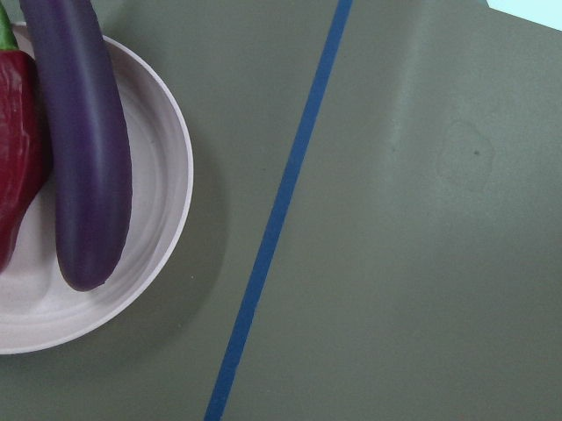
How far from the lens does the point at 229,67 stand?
28.7cm

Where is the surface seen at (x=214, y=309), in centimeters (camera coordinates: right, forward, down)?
(-4.2, 25.9, 6.2)

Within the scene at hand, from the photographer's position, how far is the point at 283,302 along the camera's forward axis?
10.32 inches

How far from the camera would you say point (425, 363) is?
0.261 metres

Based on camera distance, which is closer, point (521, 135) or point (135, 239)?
point (135, 239)

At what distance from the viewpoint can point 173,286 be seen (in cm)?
26.0

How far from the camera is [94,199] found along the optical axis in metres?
0.216

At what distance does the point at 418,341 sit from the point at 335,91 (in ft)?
0.585

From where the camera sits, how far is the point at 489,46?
30.2 cm

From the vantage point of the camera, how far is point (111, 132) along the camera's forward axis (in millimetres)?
218

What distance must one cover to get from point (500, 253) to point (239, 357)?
0.187 m

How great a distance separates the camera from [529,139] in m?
0.292

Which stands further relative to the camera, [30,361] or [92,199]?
[30,361]

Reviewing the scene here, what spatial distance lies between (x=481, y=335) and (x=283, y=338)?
0.130m

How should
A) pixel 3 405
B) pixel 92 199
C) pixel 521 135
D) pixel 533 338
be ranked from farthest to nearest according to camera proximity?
pixel 521 135 → pixel 533 338 → pixel 3 405 → pixel 92 199

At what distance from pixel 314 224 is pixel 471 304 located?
116mm

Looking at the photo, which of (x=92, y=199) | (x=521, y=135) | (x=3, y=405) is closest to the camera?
(x=92, y=199)

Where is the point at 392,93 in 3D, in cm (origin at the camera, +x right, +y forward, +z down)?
(8.0, 29.1, -8.5)

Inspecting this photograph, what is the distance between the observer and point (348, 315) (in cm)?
26.3

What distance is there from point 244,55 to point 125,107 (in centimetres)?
9.0

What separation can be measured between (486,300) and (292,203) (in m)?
0.144

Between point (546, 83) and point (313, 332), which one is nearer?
point (313, 332)

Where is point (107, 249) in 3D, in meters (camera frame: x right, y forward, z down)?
(-0.096, 0.226, 0.021)
